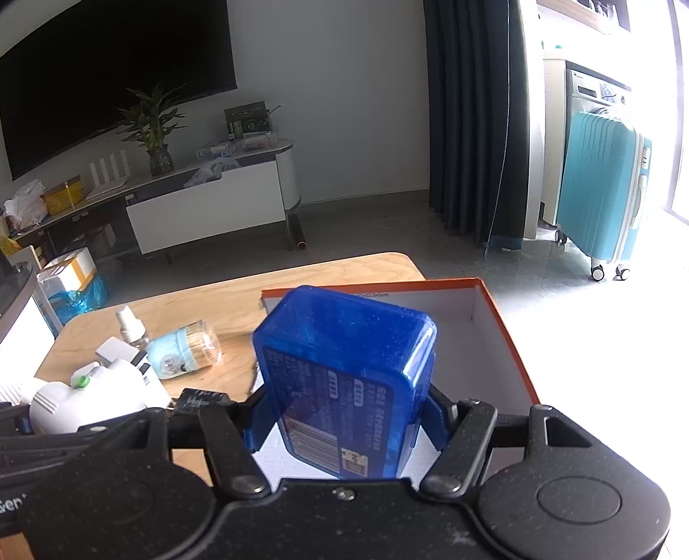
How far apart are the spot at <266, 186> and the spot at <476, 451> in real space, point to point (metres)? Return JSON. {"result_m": 1.173}
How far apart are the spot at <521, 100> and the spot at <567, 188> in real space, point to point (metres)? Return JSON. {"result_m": 0.477}
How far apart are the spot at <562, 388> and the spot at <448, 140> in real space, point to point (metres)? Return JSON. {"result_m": 1.045}
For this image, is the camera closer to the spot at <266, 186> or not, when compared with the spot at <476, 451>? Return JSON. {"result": false}
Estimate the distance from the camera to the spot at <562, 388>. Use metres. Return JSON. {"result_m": 0.669}
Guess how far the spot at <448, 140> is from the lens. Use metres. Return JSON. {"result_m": 1.271}
